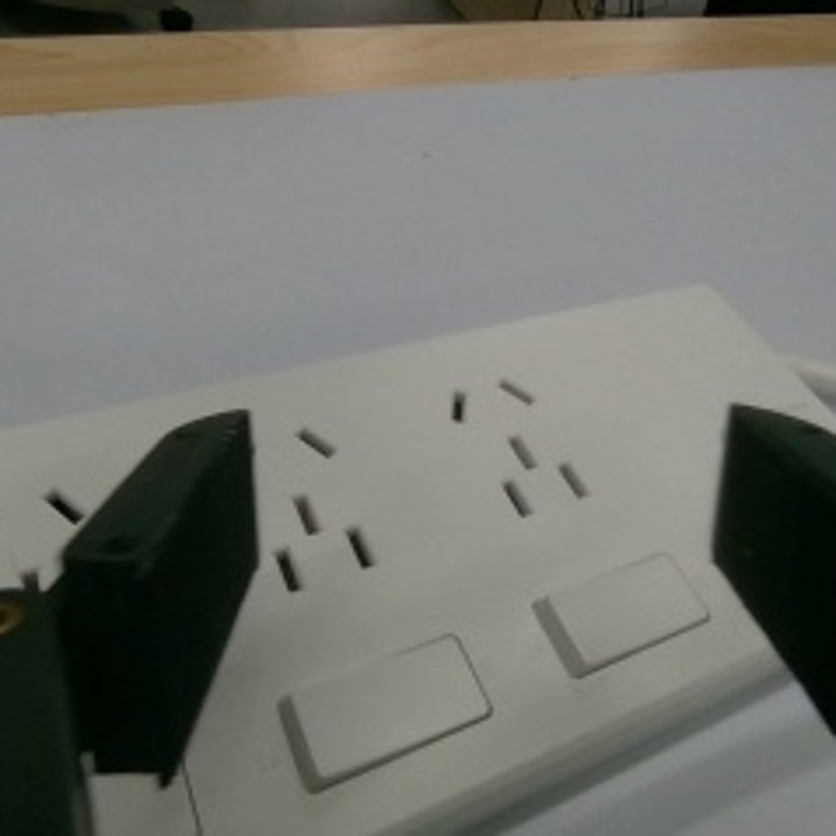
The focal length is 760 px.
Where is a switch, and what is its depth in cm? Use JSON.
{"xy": [613, 617], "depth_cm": 12.6}
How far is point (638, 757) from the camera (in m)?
0.138
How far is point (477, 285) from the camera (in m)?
0.218
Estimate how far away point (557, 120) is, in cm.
29.0
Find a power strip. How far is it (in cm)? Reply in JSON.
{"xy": [494, 631], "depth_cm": 12.3}
